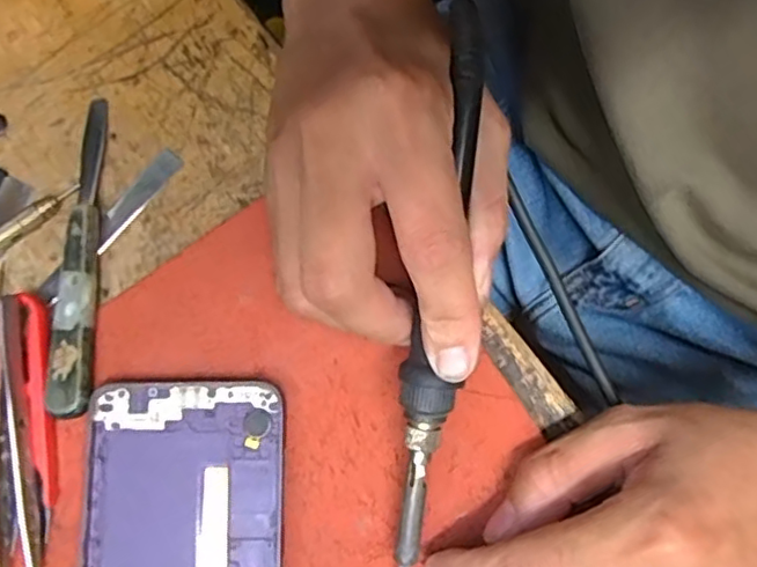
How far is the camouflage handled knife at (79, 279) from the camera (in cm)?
28.0
